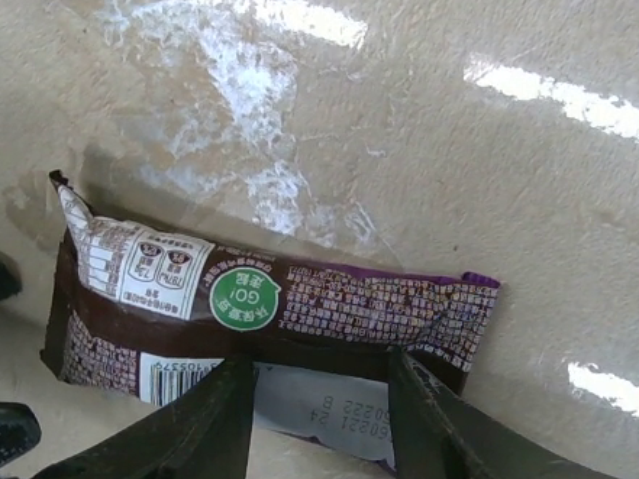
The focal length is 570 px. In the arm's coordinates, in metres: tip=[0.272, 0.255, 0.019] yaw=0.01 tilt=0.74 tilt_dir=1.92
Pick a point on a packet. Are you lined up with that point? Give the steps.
Packet: at (154, 304)
Spot straight below the gripper: (319, 363)
Gap right in the image ≈ -0.037 m
Gap up in the image ≈ 0.016 m
Image right, in the arm's axes = (cos(yaw), sin(yaw)) = (cos(0.01), sin(0.01)) = (1.000, 0.010)
Image up, in the arm's axes = (-sin(yaw), cos(yaw)) = (-0.010, 1.000)
Move = gap right × image right + gap up × image up = -0.037 × (1.000, 0.010) + 0.016 × (-0.010, 1.000) = (-0.037, 0.016) m
New position = tip + move = (0.272, 0.255) + (-0.037, 0.016) = (0.235, 0.271) m
Distance to move = √((-0.037)² + 0.016²) = 0.040 m
Lined up (within 0.02 m)? 0.040 ≥ 0.02, so no
